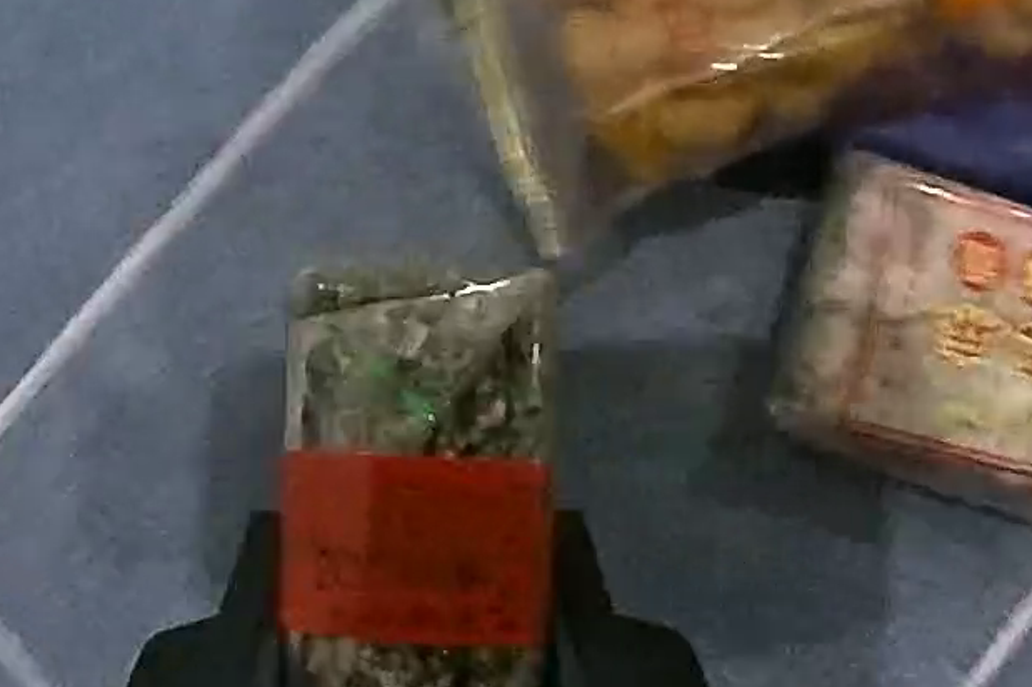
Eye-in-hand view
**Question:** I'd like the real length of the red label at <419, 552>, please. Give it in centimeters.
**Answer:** 2.6 centimeters

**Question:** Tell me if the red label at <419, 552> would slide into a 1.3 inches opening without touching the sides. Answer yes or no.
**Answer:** yes

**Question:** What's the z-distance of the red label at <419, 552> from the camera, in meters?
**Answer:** 0.098 meters

